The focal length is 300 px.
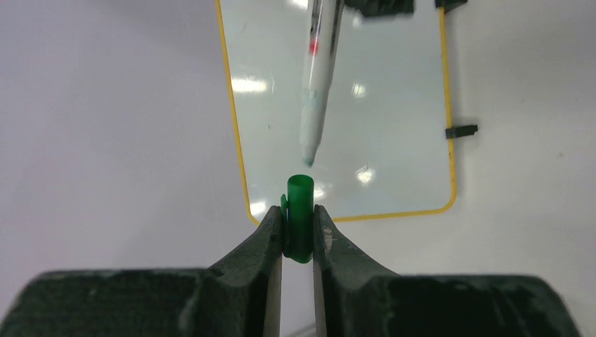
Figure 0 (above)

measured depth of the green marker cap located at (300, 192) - 4.8 inches
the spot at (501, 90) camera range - 13.3 inches
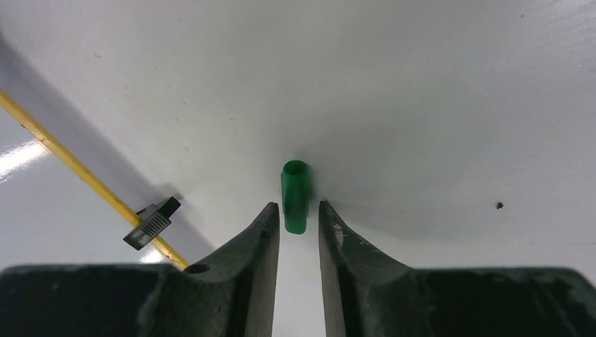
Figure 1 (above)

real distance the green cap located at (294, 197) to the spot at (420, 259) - 2.6 inches
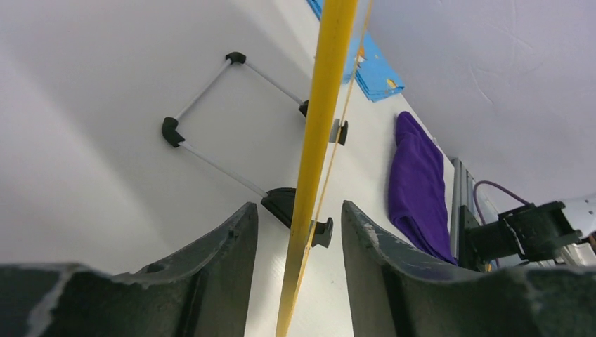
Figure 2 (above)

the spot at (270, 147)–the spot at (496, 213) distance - 29.7 inches
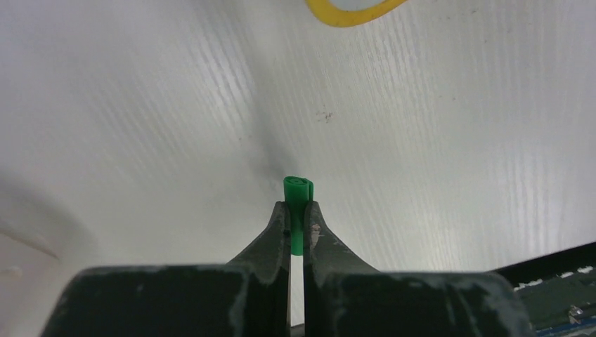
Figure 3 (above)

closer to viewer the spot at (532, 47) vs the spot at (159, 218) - the spot at (532, 47)
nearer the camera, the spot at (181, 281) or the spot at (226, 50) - the spot at (181, 281)
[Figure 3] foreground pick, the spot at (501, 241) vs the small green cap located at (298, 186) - the small green cap located at (298, 186)
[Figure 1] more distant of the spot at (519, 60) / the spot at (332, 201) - the spot at (332, 201)
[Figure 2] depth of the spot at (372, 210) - 15.6 inches
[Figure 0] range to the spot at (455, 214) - 16.5 inches
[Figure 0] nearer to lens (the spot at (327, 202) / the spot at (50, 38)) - the spot at (327, 202)
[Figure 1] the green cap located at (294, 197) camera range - 5.5 inches
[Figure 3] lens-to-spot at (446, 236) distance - 7.4 inches
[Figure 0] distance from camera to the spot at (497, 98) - 13.6 inches
